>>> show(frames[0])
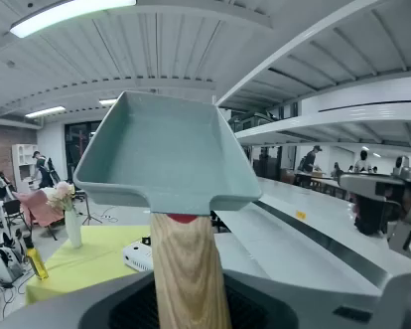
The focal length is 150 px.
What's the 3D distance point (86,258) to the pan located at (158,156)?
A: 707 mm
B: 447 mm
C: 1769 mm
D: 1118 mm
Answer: A
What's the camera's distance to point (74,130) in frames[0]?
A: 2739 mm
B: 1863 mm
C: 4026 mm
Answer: C
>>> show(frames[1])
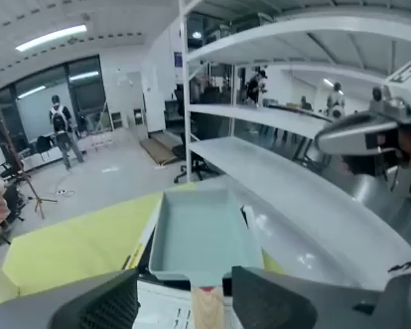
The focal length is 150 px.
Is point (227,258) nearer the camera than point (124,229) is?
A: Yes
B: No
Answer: A
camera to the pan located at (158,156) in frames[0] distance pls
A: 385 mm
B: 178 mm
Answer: B
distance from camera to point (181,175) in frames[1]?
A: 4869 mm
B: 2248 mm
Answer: B
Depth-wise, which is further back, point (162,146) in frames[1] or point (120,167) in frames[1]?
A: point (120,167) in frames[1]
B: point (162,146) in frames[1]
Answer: B
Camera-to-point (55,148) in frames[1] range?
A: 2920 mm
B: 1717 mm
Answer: A
